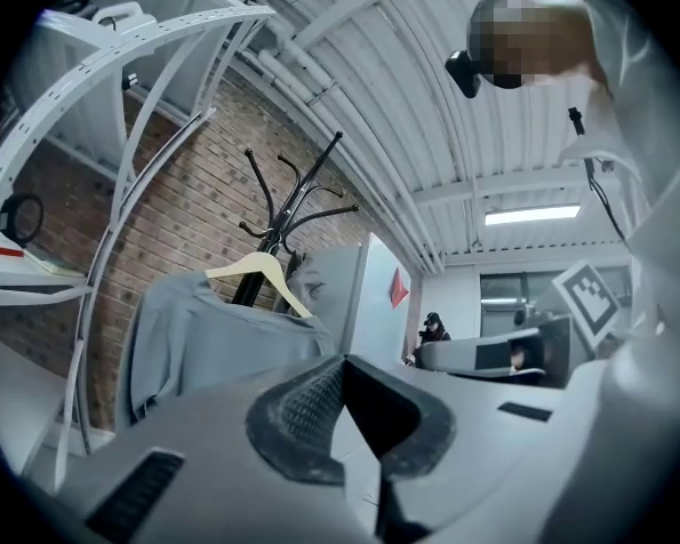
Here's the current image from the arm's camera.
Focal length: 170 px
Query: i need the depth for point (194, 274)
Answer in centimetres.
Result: 30.0 cm
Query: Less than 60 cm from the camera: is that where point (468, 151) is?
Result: No
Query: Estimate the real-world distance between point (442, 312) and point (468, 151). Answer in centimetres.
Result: 289.1 cm
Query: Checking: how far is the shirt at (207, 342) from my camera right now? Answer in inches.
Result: 11.8 in
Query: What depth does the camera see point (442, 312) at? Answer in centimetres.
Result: 310.3 cm
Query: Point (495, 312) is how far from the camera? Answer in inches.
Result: 102.2 in
